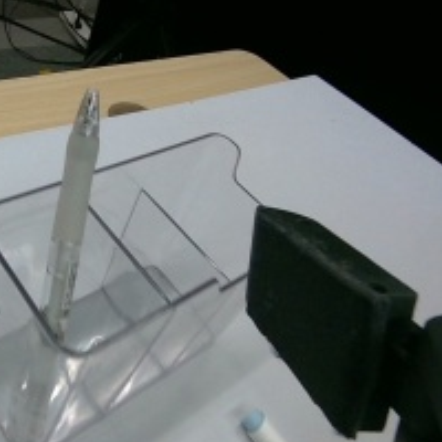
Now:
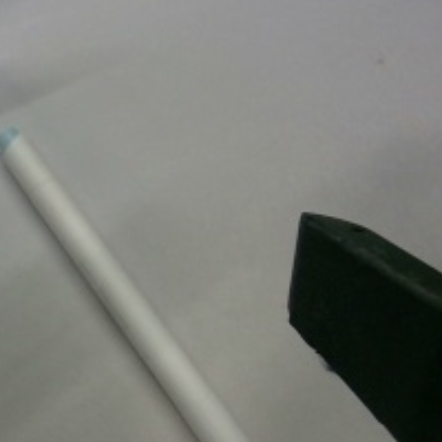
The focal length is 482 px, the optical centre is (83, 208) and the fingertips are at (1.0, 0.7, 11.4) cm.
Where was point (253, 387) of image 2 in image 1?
out of view
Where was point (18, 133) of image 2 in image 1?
[264, 417]
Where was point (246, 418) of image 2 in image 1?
out of view
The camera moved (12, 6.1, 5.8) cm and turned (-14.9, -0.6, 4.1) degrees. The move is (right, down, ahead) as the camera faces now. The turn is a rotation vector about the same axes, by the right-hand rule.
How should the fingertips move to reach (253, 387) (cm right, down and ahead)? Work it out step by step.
Same point in image 1: out of view, so can't triangulate
Depth by eye: about 16.4 cm
Right of the camera = (x - centre x) * depth / focal length = (253 - 83) * 16.4 / 482 = 5.8 cm
Down from the camera = (y - centre y) * depth / focal length = (387 - 208) * 16.4 / 482 = 6.1 cm
Offset = (right, down, depth) - fingertips = (5.8, 6.1, 16.4) - (1.0, 0.7, 11.4) = (4.8, 5.4, 5.0) cm
Between the fingers? no
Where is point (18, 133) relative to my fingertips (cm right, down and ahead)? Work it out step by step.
Same point in image 1: (264, 417)
Lens distortion: small
Corrected for the turn = (264, 417) rotated by (14.9, 0.6, -4.1) degrees = (266, 269)
Shift in x = 266 - 18 = 248 px
Pixels from centre = 266 - 83 = 183 px
Depth = (focal length * move right - pixels from centre * move ahead) / shift = (482 * 12 - 183 * 5.8) / 248 = (5784 - 1061.4) / 248 = 4722.6 / 248 = 19.0 cm
Right of the camera = (x - centre x) * depth / focal length = (18 - 83) * 19.0 / 482 = -2.6 cm
Down from the camera = (y - centre y) * depth / focal length = (133 - 208) * 19.0 / 482 = -3.0 cm
Offset = (right, down, depth) - fingertips = (-2.6, -3.0, 19.0) - (1.0, 0.7, 11.4) = (-3.6, -3.7, 7.6) cm
Between the fingers? no
